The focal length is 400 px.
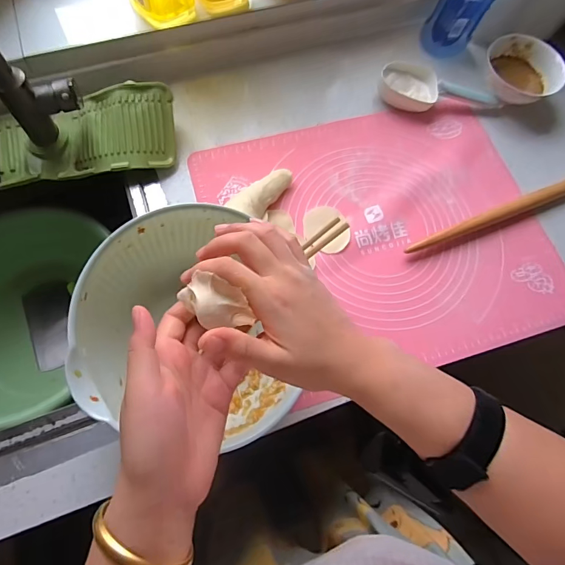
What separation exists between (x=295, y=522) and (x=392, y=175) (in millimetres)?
789

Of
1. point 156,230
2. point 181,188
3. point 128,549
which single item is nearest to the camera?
point 128,549

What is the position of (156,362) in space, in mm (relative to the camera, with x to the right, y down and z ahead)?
(-84, 51, 265)

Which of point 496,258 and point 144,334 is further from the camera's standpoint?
point 496,258

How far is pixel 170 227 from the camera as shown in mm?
464

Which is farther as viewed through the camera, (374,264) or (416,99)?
(416,99)

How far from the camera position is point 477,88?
0.696 meters

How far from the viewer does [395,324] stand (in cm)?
56.2

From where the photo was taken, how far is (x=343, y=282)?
0.569 meters

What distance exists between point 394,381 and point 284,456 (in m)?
0.785

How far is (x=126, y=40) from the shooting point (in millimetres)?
545

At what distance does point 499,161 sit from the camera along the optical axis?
663 millimetres

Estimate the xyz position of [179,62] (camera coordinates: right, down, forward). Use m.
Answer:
(-0.168, -0.360, 0.598)

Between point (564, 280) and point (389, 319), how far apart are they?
0.281 metres

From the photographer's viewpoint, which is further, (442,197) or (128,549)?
(442,197)

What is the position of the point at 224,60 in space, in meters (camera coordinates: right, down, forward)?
(-0.101, -0.389, 0.645)

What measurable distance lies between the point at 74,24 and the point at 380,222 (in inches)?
26.79

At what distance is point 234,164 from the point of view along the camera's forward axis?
0.604 metres

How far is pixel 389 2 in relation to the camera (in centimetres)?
66.7

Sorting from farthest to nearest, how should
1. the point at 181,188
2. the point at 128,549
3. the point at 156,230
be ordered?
the point at 181,188
the point at 156,230
the point at 128,549

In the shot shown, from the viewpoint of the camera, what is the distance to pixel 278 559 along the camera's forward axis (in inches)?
20.14

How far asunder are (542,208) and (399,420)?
20.50 inches

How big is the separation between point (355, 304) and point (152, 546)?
1.263 feet
